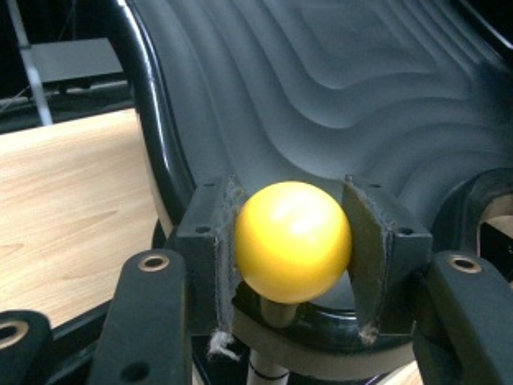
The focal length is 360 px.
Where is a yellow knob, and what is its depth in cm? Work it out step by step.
Position in the image: (291, 224)
Edge pixels: (293, 181), (293, 303)
Span in pixels = 303 − 181 = 122 px
Physical span ≈ 3.2 cm
Distance from the camera = focal length × physical span / span in pixels = 360 × 3.2 / 122 = 9.4 cm
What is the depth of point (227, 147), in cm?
16.8
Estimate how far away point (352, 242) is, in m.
0.09
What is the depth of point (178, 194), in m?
0.12
